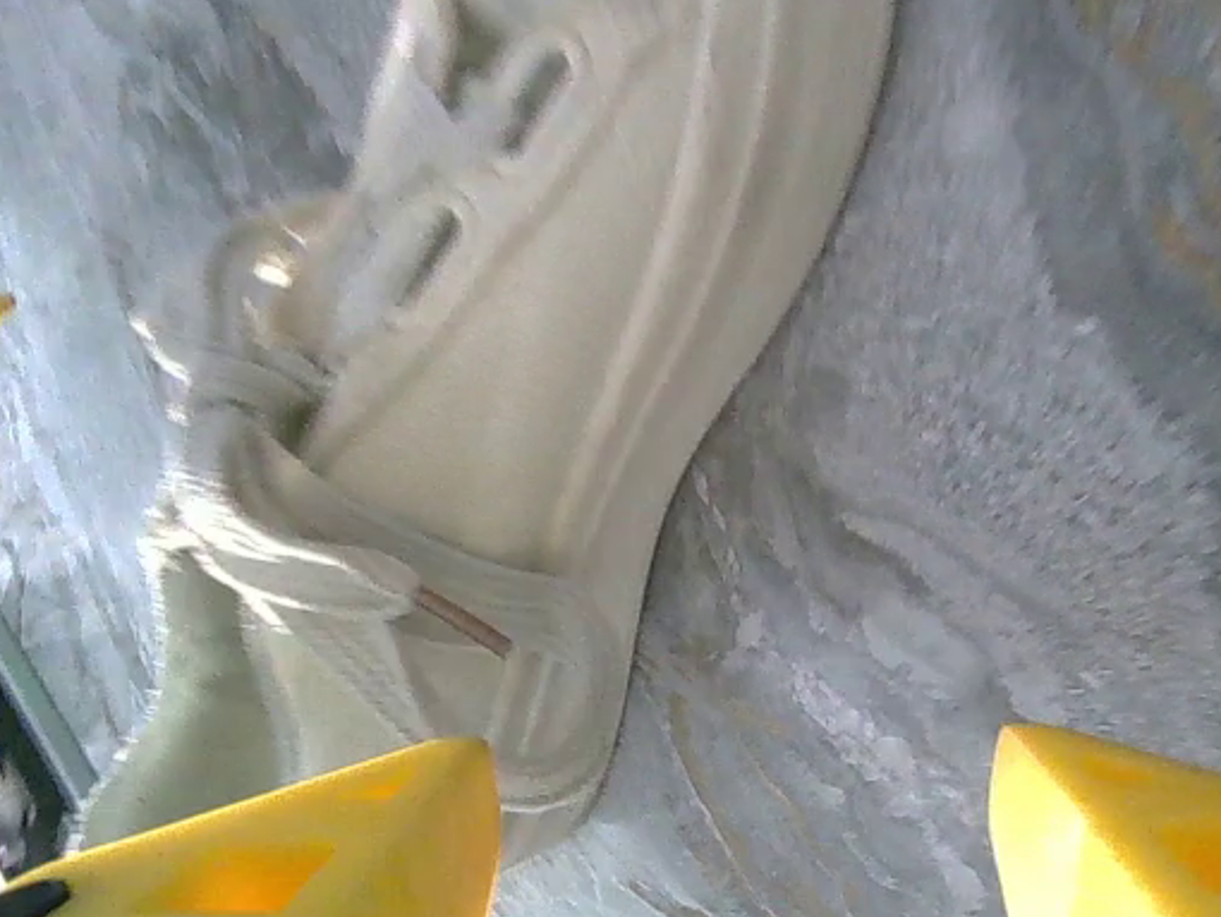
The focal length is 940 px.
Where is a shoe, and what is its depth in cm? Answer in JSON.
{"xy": [456, 367], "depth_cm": 15.1}
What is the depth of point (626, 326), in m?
0.154
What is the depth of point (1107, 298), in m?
0.149
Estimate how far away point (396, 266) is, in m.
0.154
